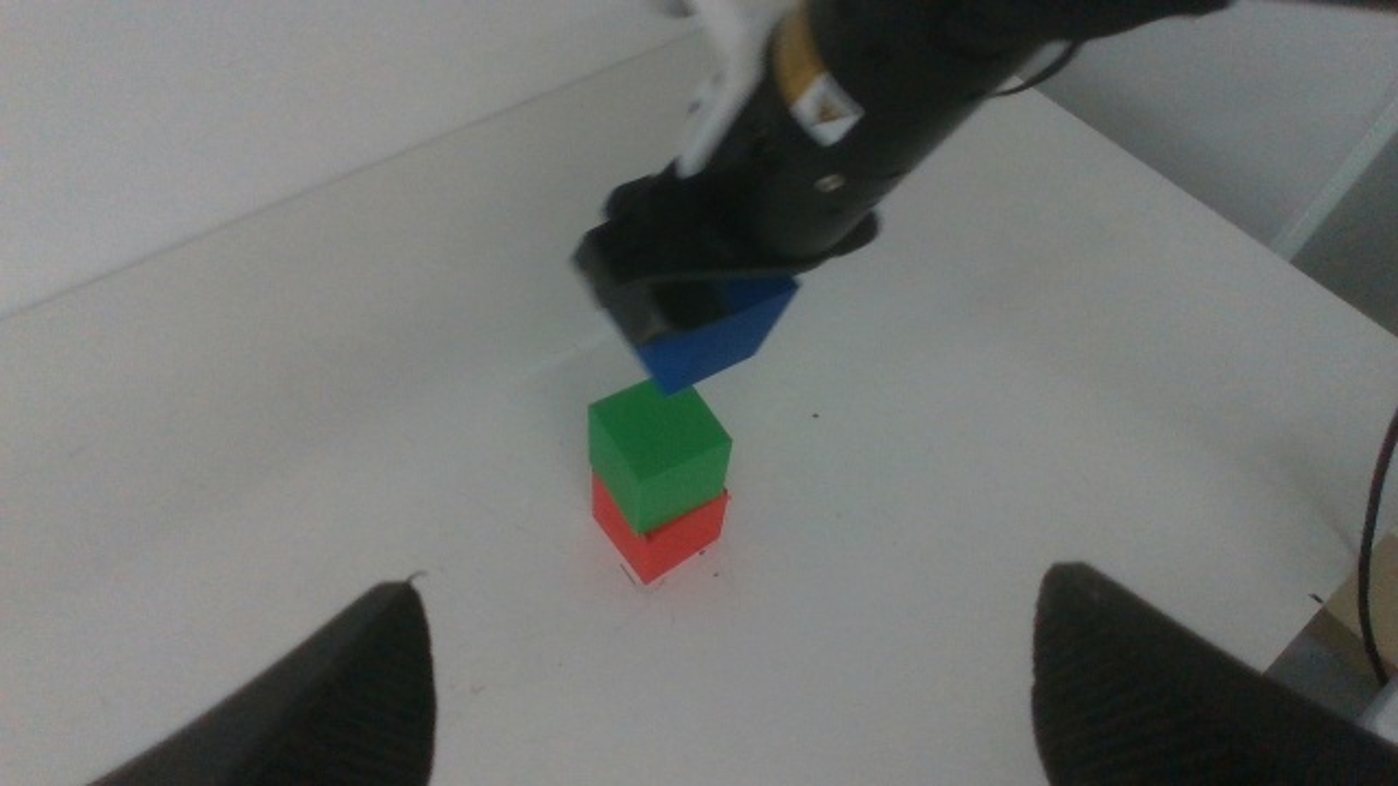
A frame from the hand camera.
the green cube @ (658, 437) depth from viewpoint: 46.2 centimetres
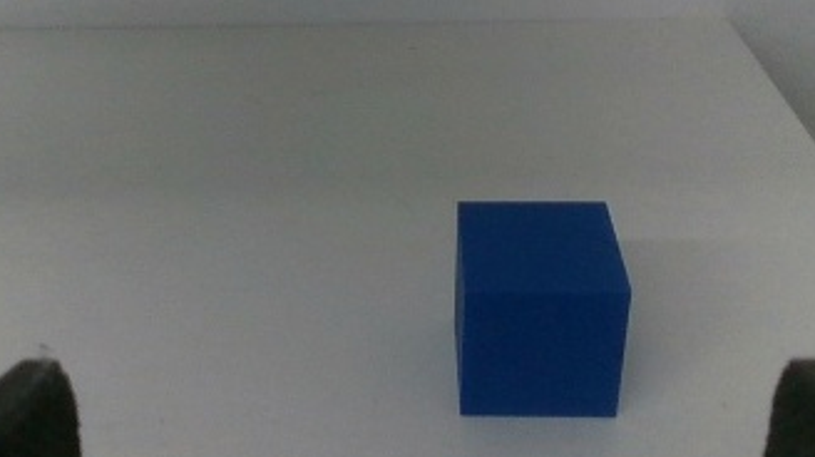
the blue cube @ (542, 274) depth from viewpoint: 33.4 centimetres
